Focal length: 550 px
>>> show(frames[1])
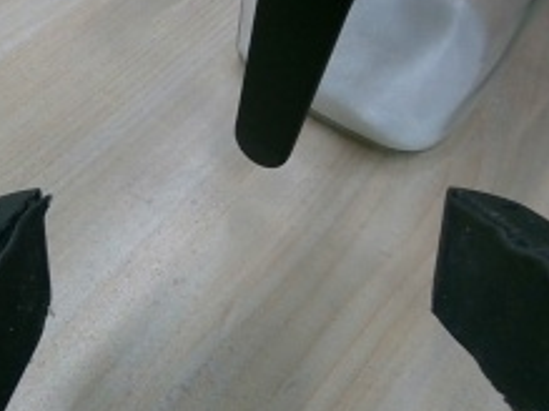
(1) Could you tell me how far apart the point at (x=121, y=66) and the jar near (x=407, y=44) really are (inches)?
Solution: 3.5
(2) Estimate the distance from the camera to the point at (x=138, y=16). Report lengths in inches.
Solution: 7.3
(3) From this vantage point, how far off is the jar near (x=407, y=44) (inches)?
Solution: 5.3
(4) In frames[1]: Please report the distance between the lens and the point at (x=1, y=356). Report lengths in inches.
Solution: 2.9
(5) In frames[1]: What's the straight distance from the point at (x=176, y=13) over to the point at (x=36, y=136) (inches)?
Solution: 2.7
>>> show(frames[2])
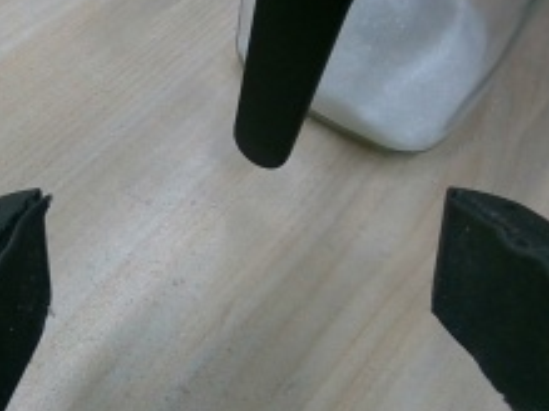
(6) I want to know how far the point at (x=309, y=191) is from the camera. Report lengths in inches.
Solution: 6.2
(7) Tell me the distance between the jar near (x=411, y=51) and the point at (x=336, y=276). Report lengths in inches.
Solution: 2.3
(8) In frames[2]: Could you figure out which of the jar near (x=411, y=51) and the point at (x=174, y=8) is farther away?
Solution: point at (x=174, y=8)
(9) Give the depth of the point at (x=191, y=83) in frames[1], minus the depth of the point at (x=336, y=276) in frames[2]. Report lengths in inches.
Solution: 1.0
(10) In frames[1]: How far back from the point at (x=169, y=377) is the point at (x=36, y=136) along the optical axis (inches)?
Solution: 1.1
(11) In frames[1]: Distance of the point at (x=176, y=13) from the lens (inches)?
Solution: 7.4
